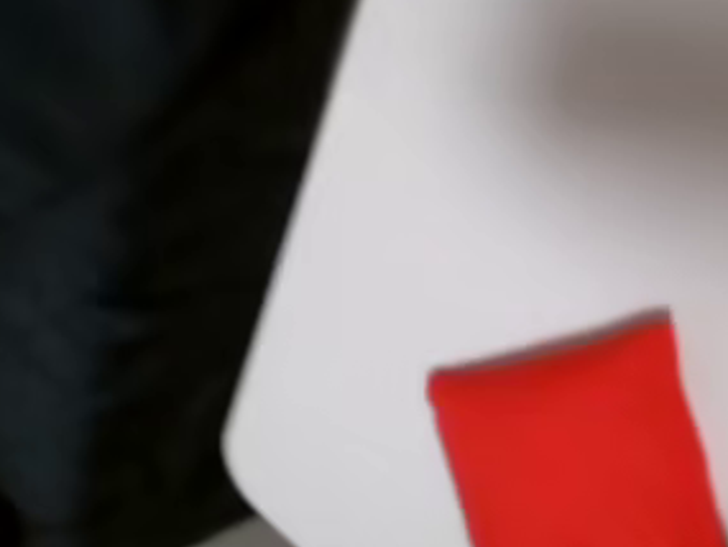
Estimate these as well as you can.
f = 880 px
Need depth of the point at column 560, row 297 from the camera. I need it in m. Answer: around 0.287 m
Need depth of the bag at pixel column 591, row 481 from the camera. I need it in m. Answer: around 0.299 m
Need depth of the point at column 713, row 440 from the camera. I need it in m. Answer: around 0.274 m
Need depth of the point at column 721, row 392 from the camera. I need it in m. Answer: around 0.266 m
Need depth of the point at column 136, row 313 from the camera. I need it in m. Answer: around 0.591 m
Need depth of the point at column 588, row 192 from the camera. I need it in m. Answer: around 0.265 m
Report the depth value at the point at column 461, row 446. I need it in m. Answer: around 0.330 m
